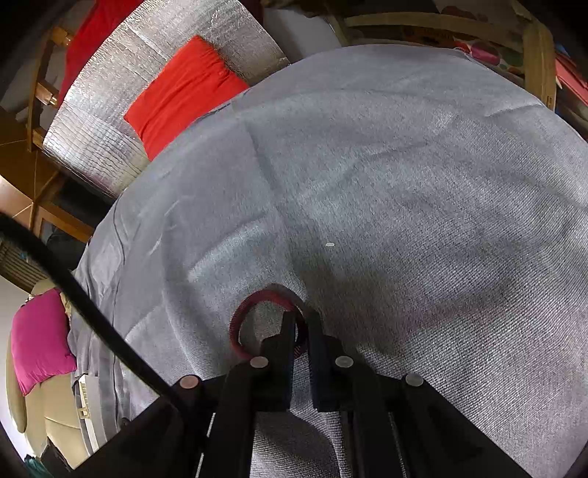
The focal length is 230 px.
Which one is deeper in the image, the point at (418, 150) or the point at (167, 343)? point at (167, 343)
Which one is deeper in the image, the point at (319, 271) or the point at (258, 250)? point at (258, 250)
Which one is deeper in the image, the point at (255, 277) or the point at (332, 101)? point at (332, 101)
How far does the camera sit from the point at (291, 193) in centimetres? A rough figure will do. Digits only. 18
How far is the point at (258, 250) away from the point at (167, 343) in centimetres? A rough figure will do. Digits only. 14
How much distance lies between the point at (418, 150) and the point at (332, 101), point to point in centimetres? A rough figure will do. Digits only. 13
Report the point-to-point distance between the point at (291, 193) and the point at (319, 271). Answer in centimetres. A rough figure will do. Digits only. 7
